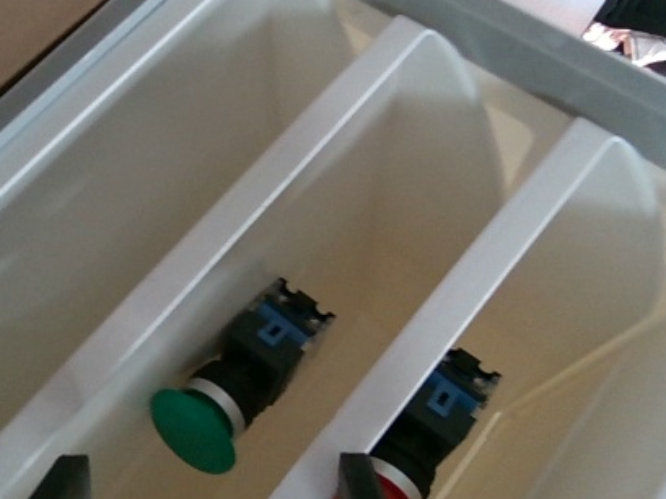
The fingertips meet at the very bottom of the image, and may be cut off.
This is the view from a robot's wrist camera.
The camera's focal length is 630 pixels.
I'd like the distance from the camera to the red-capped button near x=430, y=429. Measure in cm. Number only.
21.4

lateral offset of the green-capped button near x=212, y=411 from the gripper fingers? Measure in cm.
left 0.4

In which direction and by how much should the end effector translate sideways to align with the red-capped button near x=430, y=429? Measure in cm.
right 7.1

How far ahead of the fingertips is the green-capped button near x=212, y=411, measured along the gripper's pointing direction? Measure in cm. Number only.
6.2

